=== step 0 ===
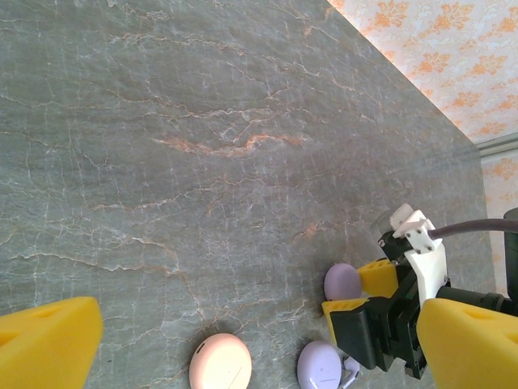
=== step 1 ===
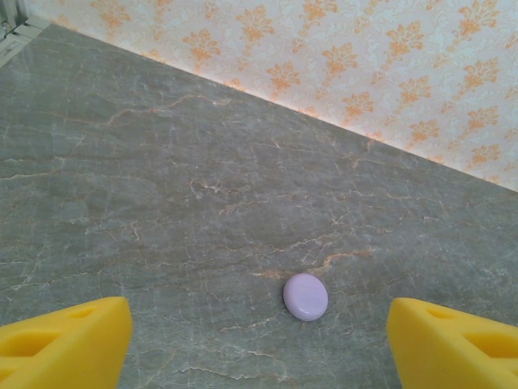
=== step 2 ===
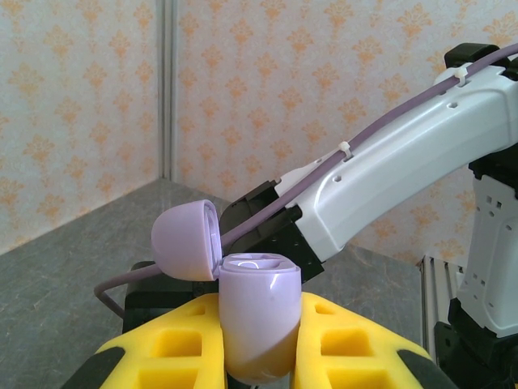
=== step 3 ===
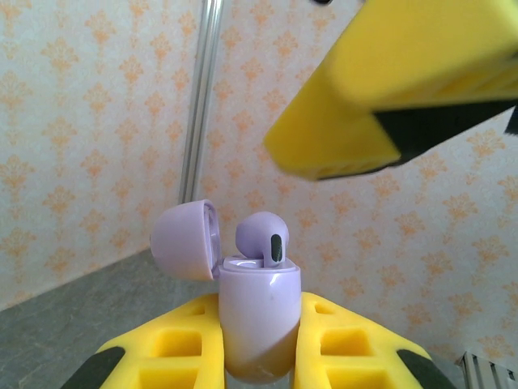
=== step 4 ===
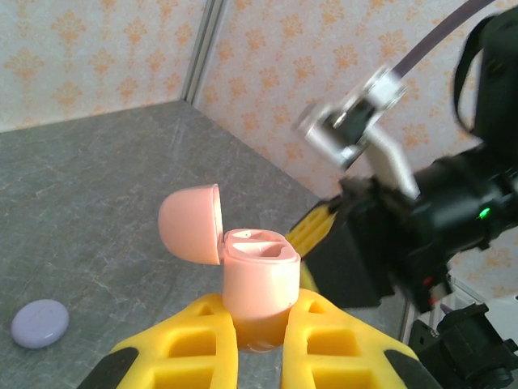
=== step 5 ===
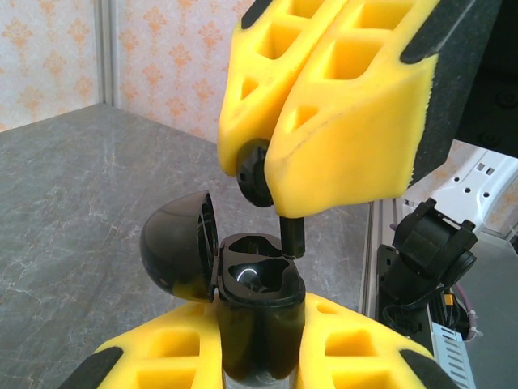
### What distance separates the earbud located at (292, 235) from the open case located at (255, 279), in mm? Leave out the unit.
14

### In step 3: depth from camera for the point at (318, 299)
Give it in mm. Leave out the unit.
82

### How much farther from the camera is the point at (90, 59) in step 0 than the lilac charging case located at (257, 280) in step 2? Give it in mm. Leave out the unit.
164

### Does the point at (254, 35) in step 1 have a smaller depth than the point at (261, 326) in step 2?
No

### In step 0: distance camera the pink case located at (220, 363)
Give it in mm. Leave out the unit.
231

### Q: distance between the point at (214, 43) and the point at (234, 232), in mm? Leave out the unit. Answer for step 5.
444

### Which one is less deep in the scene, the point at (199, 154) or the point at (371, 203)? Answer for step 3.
point at (371, 203)

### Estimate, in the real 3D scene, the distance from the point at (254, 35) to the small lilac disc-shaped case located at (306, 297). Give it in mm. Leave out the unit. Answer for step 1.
389

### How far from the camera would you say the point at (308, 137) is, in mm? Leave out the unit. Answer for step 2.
745

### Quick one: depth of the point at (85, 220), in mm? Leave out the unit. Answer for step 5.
454

